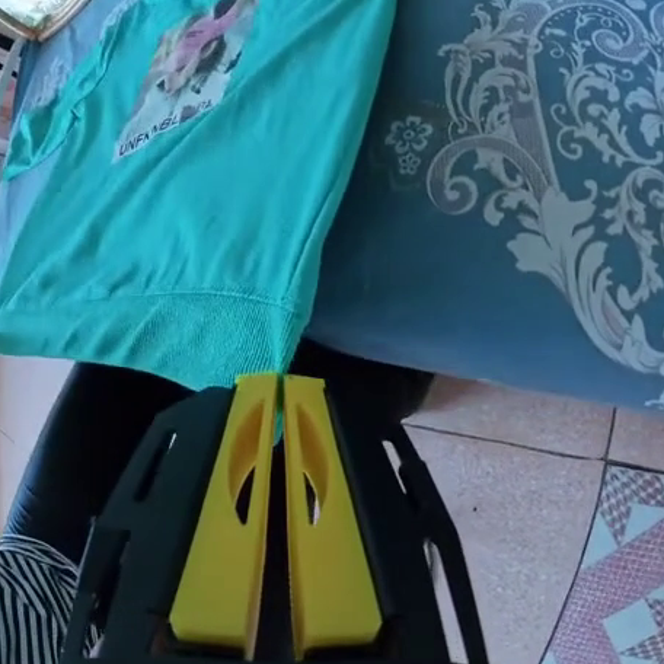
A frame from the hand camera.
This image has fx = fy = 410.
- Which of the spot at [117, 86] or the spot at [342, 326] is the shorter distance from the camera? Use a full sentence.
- The nearer to the camera, of the spot at [117, 86] and the spot at [342, 326], is the spot at [342, 326].
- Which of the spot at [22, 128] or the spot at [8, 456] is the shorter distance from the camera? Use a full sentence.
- The nearer to the camera, of the spot at [22, 128] and the spot at [8, 456], is the spot at [22, 128].
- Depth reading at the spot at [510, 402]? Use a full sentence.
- The depth at the spot at [510, 402] is 92.9 cm.
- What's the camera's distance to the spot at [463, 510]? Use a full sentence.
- In camera coordinates, the spot at [463, 510] has a depth of 94.0 cm.
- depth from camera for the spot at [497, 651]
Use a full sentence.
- The depth of the spot at [497, 651] is 82.6 cm.
